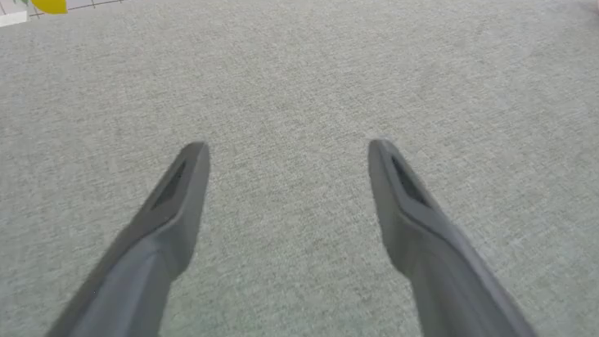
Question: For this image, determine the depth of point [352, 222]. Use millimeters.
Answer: roughly 156 mm

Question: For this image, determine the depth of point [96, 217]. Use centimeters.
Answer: roughly 14.8 cm

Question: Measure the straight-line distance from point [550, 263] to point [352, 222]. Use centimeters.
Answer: roughly 7.3 cm

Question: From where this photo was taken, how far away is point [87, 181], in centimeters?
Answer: roughly 15.8 cm

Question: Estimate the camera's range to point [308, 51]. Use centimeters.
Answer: roughly 23.3 cm

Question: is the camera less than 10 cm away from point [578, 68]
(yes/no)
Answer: no

